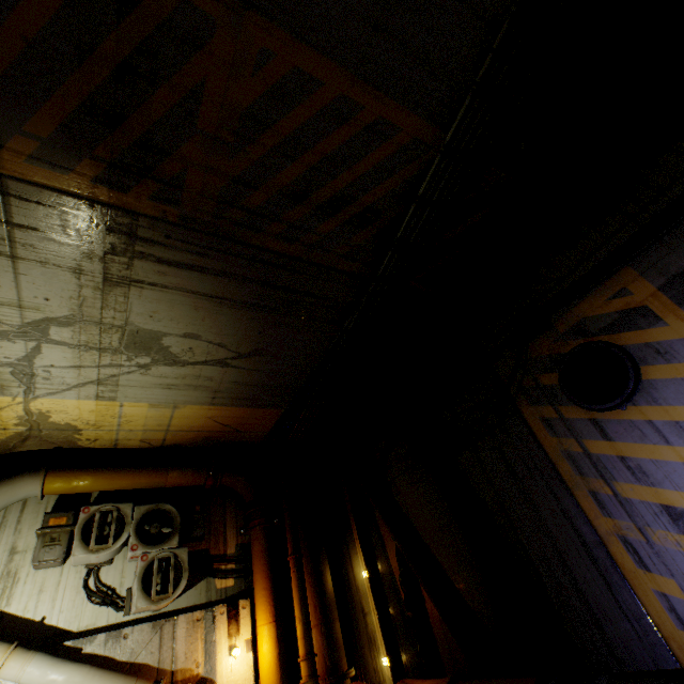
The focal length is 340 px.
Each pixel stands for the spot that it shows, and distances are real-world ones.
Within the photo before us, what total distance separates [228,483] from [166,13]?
25.3 feet

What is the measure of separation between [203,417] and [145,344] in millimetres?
2444

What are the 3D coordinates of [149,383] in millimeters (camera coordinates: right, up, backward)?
(-3323, -709, -5891)

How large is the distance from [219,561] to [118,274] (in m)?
6.04

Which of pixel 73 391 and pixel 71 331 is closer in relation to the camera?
pixel 71 331

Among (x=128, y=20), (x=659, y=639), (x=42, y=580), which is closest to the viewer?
(x=128, y=20)

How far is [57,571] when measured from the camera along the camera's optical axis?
5871 mm

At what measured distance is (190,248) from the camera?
4.19m

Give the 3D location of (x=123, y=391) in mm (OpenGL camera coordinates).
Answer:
(-3769, -857, -5898)

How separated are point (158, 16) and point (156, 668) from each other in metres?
8.41

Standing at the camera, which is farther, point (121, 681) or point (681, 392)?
point (121, 681)

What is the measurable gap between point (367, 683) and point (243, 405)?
5010 millimetres

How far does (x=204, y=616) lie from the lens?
6.17m

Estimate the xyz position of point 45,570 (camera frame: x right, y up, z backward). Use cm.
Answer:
(-504, -388, -582)

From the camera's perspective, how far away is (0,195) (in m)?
3.30

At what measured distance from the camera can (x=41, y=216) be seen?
3.53 m

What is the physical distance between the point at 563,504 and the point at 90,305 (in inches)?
255

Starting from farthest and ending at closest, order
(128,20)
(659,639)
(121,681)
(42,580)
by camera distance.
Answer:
(42,580) > (121,681) > (659,639) > (128,20)

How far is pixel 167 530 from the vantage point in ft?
21.5

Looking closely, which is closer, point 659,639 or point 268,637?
point 659,639

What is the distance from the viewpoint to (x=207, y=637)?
5977 millimetres

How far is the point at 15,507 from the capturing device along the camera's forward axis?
6148 millimetres

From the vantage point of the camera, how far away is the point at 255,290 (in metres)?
4.91
